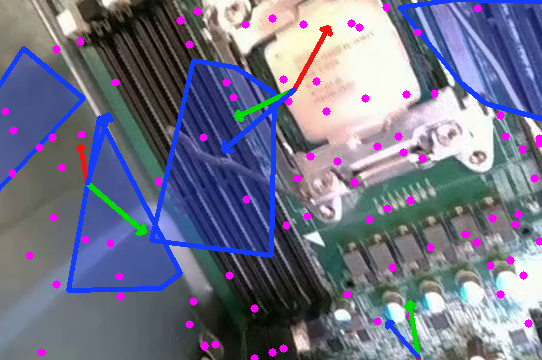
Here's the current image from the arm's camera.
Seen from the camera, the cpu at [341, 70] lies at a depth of 17.4 cm.
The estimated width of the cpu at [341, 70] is 4.3 cm.
